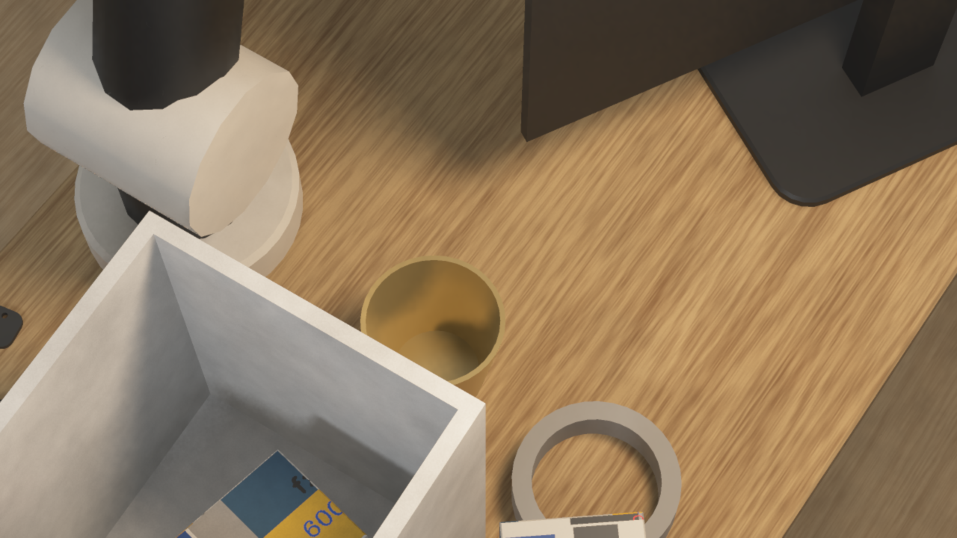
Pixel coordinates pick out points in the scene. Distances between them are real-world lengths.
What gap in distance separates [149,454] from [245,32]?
313mm

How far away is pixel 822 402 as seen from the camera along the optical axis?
1.144m

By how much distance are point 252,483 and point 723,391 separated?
308 millimetres

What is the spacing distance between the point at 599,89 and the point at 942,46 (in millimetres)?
274

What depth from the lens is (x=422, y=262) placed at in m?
1.101

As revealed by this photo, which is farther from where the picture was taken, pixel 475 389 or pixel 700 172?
pixel 700 172

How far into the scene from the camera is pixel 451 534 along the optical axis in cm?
100.1

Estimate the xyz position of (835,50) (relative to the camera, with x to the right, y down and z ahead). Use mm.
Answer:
(235, -144, 1240)

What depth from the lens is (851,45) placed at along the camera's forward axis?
1.207 meters

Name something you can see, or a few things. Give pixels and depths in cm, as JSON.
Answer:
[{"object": "cup", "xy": [438, 317], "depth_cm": 114.9}]

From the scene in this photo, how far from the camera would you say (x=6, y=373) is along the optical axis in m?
1.154

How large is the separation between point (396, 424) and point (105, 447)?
0.171 m

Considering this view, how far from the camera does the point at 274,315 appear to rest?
0.948 meters

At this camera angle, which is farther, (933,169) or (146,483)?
(933,169)

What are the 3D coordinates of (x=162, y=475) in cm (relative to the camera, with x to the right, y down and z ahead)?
(-18.8, 12.3, 112.2)

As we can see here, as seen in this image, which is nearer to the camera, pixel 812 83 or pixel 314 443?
pixel 314 443

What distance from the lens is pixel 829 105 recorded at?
4.010 feet

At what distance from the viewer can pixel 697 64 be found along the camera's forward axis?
1.137 m
